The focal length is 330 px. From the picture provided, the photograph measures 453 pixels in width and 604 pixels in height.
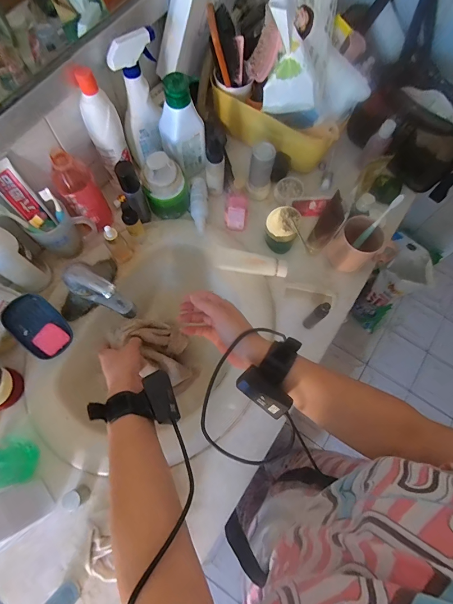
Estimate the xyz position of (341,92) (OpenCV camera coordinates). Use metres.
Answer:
(0.205, -0.376, 0.598)

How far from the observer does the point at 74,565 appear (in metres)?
0.512

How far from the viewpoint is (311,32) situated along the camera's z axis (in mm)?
562

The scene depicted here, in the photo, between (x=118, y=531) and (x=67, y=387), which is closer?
(x=118, y=531)

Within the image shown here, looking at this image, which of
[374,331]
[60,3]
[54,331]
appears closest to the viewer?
[54,331]

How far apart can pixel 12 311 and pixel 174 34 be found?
0.557 m

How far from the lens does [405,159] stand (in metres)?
0.697

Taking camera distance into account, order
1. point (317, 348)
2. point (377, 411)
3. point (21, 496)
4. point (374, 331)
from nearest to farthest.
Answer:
1. point (377, 411)
2. point (21, 496)
3. point (317, 348)
4. point (374, 331)

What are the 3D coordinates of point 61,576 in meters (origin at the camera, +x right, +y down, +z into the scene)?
(-0.255, 0.423, 0.514)

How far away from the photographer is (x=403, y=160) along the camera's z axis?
0.702 meters

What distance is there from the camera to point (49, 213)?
0.596 m

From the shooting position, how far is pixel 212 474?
0.565 m

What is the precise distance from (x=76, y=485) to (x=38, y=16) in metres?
1.017

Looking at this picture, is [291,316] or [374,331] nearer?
[291,316]

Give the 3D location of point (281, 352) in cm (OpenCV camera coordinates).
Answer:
(7.2, 6.5, 43.3)

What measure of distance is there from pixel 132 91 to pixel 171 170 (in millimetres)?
139

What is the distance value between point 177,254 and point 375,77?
0.498 meters

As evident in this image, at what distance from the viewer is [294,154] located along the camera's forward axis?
682 millimetres

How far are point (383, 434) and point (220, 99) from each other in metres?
0.668

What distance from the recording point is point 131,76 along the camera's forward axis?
0.546 metres

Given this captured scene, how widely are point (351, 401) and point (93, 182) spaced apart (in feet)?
1.792

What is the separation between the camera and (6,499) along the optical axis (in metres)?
0.448

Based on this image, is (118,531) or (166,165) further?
(166,165)
